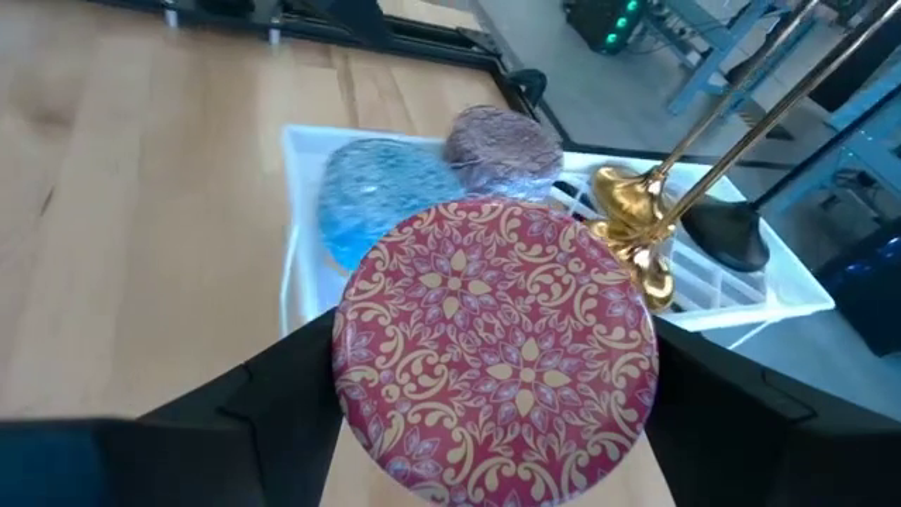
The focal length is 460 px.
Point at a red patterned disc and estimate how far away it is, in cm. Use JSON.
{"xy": [496, 344], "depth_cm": 8.4}
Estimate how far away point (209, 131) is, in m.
0.420
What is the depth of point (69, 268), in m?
0.301
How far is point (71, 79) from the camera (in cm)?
40.2
